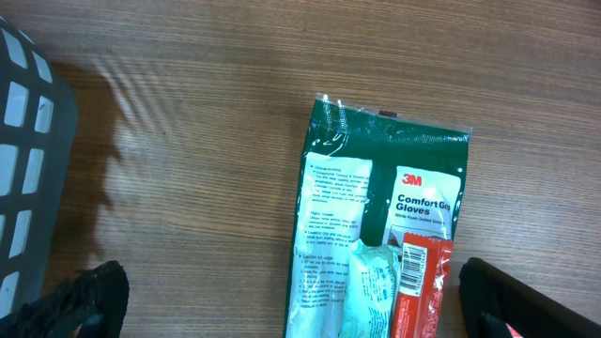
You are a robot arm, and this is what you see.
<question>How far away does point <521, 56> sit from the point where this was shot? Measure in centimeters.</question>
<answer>27.5</answer>
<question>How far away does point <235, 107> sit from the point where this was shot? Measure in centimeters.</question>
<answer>24.3</answer>
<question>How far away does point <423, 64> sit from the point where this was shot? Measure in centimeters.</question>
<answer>26.3</answer>
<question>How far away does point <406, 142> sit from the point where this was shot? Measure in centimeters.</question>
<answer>23.8</answer>
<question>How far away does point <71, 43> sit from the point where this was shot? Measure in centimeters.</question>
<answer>23.1</answer>
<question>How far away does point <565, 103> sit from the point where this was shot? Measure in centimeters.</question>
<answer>27.8</answer>
